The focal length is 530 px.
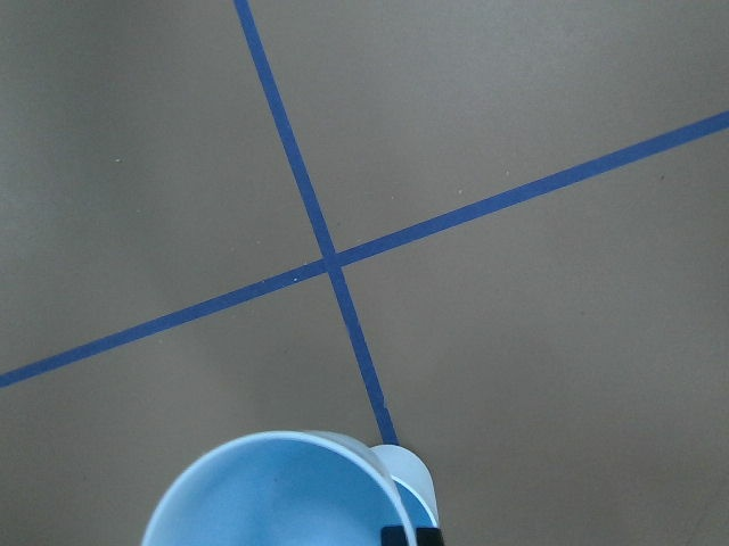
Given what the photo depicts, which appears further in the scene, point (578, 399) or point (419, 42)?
point (419, 42)

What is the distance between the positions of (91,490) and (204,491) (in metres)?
0.25

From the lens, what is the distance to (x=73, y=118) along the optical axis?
1.336 feet

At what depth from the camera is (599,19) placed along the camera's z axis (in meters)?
0.34

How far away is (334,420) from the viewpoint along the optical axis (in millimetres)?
359

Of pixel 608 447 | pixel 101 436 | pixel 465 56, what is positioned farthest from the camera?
pixel 101 436

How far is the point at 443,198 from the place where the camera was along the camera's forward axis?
0.35 meters

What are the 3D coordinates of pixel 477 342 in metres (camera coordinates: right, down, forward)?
(0.074, 0.047, 0.344)

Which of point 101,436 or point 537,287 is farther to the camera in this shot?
point 101,436

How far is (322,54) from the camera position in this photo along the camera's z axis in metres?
0.37

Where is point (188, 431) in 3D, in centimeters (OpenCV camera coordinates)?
(-12.7, 11.6, 37.9)

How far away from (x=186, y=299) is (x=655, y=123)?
337mm

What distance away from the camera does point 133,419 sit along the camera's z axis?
1.271 ft

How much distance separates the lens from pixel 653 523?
0.32 m

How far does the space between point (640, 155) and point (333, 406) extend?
25.8cm

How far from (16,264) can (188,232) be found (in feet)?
0.49

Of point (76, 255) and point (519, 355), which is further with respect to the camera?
point (76, 255)

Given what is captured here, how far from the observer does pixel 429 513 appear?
26.1cm

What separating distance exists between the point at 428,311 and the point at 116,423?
0.25m

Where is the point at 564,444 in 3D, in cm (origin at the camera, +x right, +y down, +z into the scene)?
(12.6, 10.9, 33.1)

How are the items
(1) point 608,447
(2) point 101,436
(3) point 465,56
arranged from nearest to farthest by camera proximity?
(1) point 608,447 < (3) point 465,56 < (2) point 101,436

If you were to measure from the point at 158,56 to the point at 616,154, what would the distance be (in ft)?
1.09

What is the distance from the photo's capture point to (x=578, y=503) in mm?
328
